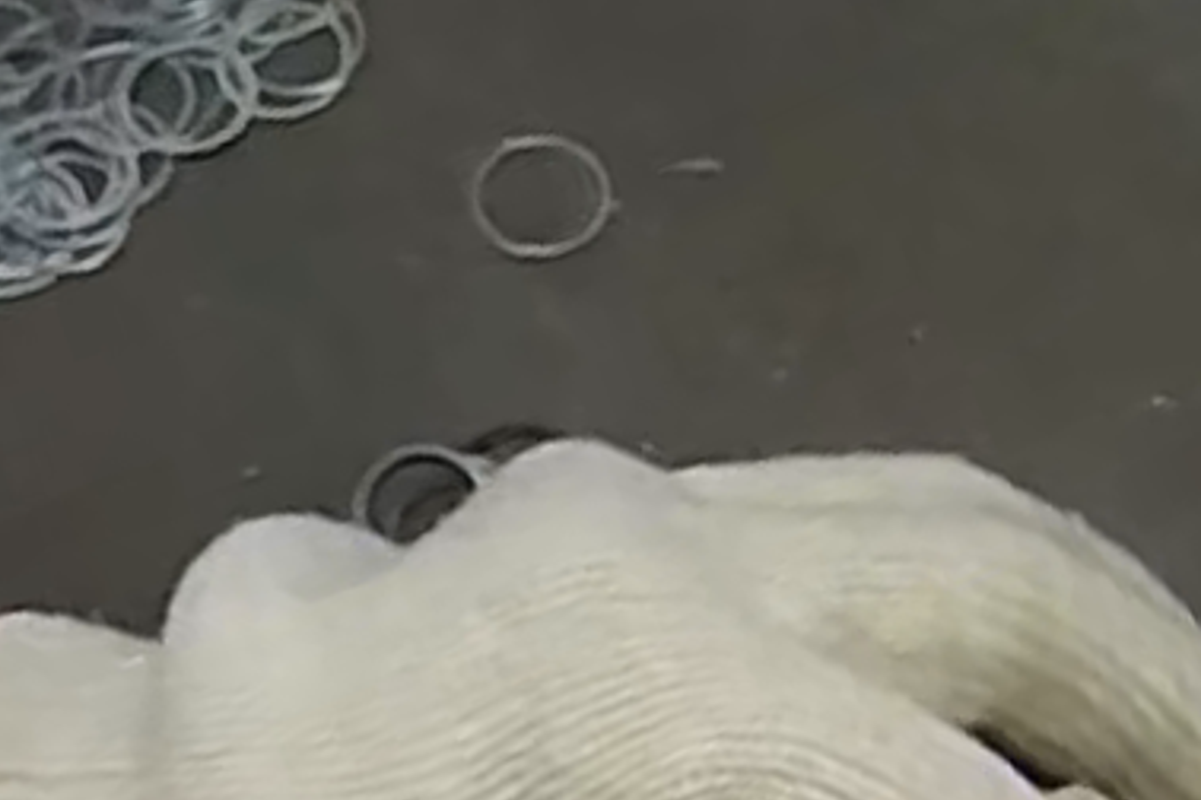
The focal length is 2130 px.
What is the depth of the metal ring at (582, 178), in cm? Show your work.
Opposite edges: (467, 200), (618, 201)
Actual span ~ 2.5 cm
Span in the image = sqrt((618 - 467)**2 + (201 - 200)**2) = 151 px
Depth = focal length * actual span / span in the image = 2130 * 2.5 / 151 = 35.3 cm
